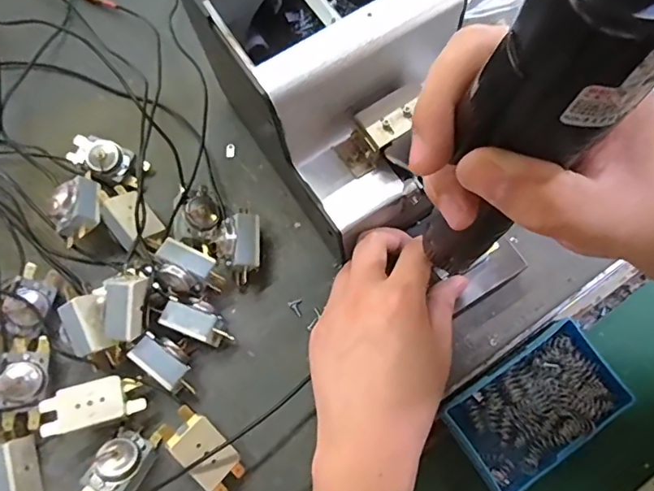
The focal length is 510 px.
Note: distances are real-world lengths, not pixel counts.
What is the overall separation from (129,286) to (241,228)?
0.271 ft

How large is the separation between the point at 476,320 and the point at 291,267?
139 mm

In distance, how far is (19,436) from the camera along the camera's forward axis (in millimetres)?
345

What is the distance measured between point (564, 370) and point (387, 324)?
16.0 cm

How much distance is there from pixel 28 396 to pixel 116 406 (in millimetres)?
64

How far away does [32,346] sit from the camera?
14.12 inches

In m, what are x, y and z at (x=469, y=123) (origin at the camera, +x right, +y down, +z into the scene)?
(0.046, -0.039, 0.162)

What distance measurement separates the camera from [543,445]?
0.345 m

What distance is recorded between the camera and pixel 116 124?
42.2 cm

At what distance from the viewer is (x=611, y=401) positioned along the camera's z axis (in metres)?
0.350

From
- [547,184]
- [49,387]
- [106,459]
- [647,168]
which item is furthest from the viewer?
[49,387]

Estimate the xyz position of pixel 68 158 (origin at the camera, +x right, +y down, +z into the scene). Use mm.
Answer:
(-199, -67, 399)

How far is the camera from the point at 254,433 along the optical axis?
0.347m

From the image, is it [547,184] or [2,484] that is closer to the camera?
[547,184]

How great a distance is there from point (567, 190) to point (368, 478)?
0.573 ft

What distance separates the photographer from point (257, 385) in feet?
1.183

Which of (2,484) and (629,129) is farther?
(2,484)

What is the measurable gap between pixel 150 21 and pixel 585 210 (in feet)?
1.341

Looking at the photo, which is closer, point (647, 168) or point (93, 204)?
point (647, 168)

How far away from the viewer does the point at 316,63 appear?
0.870 feet

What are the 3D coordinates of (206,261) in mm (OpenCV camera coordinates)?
(-83, 11, 357)

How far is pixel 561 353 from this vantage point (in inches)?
14.05

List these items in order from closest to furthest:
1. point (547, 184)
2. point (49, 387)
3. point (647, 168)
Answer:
point (547, 184) < point (647, 168) < point (49, 387)
